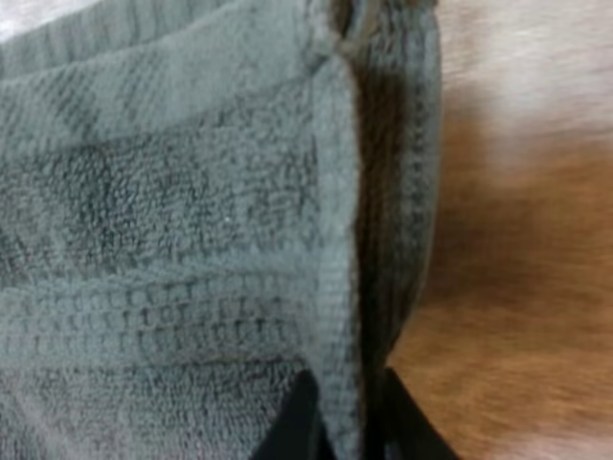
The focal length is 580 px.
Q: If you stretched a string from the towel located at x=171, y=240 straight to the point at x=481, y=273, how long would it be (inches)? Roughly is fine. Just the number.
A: 3
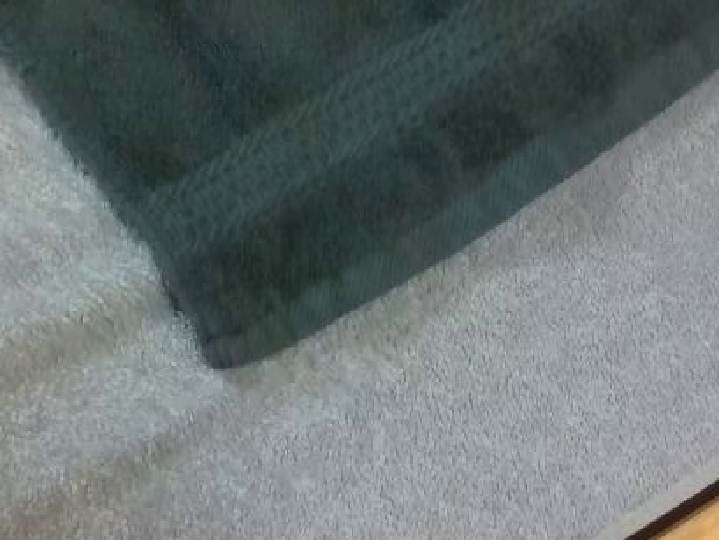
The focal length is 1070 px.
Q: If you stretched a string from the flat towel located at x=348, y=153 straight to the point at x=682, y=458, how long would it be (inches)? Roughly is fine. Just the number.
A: 6
